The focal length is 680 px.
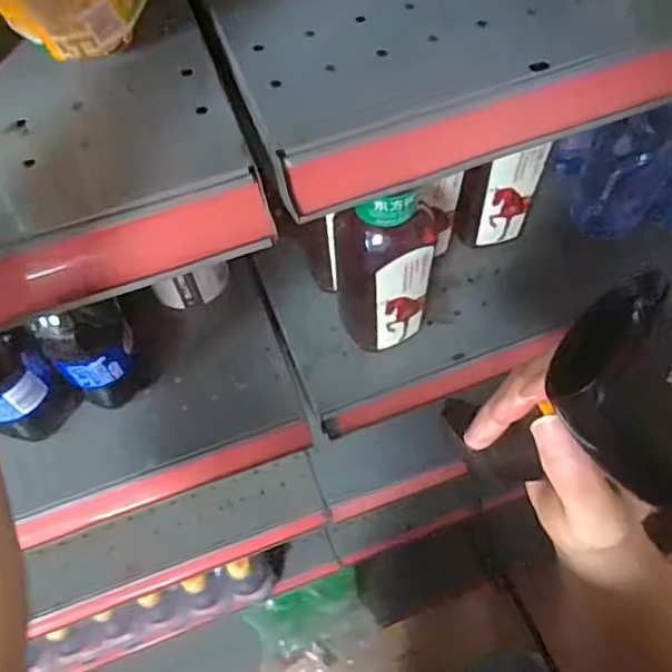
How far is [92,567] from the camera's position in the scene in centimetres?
74.4

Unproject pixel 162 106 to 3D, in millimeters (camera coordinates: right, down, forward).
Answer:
(-76, -101, 298)

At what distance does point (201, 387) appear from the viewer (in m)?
0.549

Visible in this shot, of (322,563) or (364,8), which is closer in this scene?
(364,8)

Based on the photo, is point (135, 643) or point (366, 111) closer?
point (366, 111)

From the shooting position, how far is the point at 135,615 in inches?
37.16

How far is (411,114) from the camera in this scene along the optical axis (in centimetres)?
29.3

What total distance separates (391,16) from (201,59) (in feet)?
0.295

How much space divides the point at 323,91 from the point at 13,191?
0.448ft

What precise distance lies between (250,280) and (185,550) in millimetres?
356

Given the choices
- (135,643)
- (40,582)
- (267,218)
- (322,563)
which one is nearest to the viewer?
(267,218)

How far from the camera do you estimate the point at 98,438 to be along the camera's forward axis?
1.680 feet

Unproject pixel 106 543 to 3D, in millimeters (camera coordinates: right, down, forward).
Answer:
(-254, 229, 752)

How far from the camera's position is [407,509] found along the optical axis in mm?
1062

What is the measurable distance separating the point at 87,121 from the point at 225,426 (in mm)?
299

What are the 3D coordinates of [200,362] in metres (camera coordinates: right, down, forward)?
(-0.110, 0.021, 0.554)

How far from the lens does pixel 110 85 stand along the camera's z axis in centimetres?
30.5

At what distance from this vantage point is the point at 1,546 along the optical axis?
263 millimetres

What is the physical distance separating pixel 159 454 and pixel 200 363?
7.9 cm

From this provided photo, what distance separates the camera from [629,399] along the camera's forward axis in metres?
1.263

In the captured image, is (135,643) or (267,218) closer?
(267,218)

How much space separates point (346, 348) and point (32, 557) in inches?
17.05

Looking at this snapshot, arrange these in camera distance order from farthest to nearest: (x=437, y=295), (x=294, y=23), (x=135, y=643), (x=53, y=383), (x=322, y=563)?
1. (x=322, y=563)
2. (x=135, y=643)
3. (x=437, y=295)
4. (x=53, y=383)
5. (x=294, y=23)
